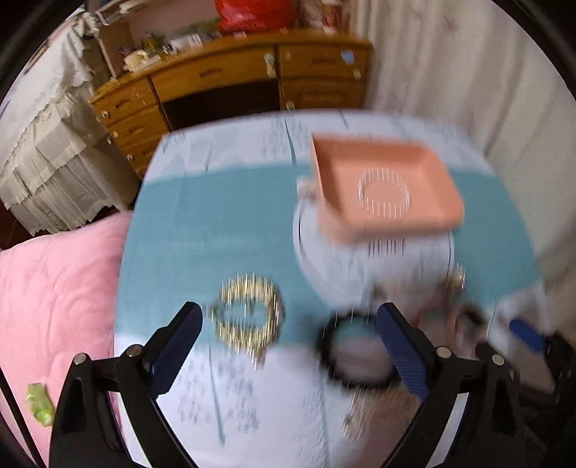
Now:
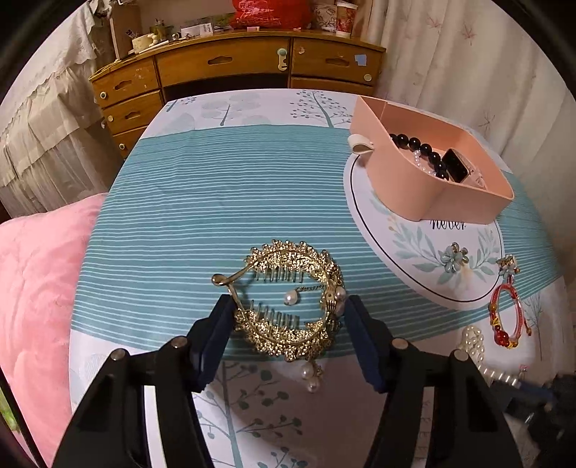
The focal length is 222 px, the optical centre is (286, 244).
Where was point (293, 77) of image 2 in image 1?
[283, 82]
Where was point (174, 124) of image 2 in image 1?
[169, 168]
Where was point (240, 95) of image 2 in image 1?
[222, 131]
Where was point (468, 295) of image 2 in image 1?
hidden
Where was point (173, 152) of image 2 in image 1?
[171, 199]
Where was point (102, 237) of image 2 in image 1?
[129, 270]
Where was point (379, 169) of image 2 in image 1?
[319, 210]
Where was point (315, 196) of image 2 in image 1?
[270, 235]
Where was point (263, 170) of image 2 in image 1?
[234, 216]
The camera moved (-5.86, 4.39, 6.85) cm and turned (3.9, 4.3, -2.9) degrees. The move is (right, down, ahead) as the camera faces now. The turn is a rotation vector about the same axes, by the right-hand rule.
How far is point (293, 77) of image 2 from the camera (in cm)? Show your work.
Same point in image 1: (283, 82)
Lens distortion: too large to triangulate
Estimated depth ≈ 64.3 cm
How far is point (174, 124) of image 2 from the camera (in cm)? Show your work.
Same point in image 1: (169, 168)
Lens distortion: too large to triangulate
Estimated depth ≈ 22.9 cm
